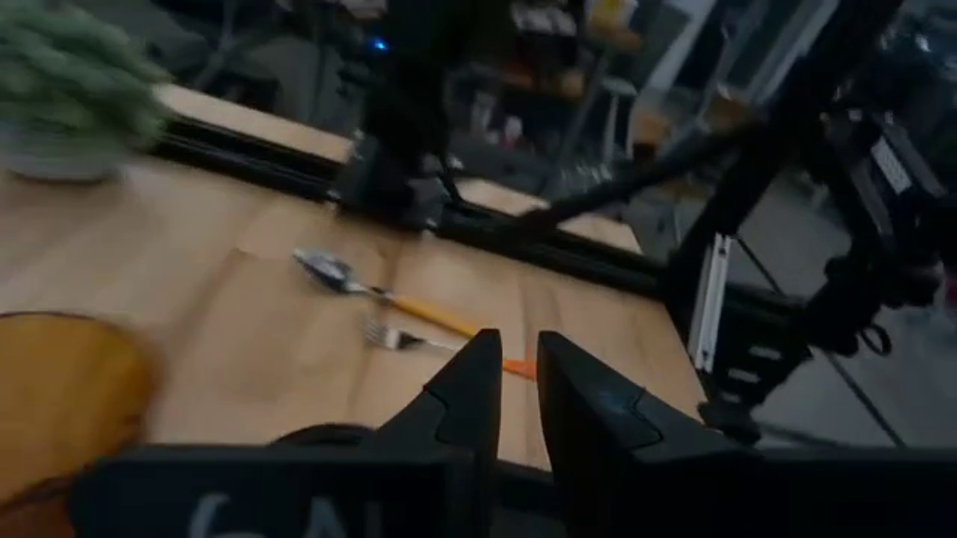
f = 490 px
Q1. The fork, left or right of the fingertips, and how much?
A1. I'd say 3.5 inches left.

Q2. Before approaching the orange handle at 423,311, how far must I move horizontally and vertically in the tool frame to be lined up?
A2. Shift 2.6 inches left and 5.2 inches down.

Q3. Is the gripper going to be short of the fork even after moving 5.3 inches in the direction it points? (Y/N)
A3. Y

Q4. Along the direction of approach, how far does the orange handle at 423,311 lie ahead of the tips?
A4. About 12.6 inches.

